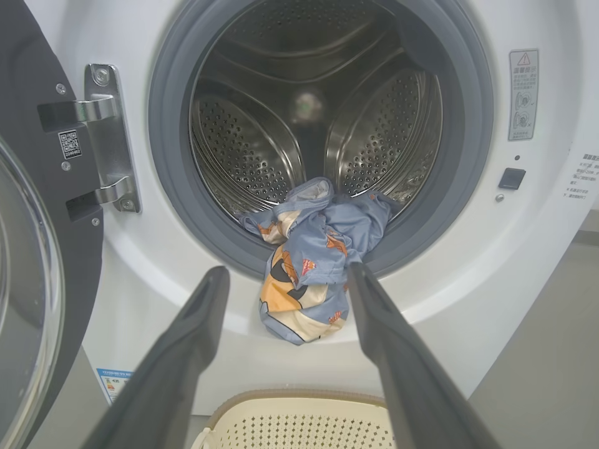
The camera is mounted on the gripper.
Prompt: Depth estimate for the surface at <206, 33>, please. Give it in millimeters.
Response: Maybe 229 mm.

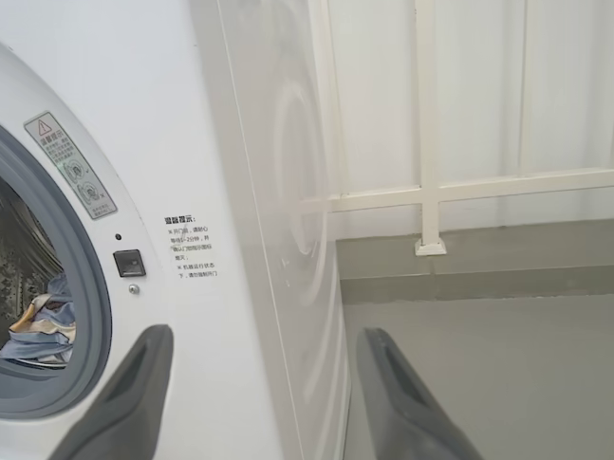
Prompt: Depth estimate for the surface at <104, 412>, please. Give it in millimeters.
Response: Maybe 73 mm.

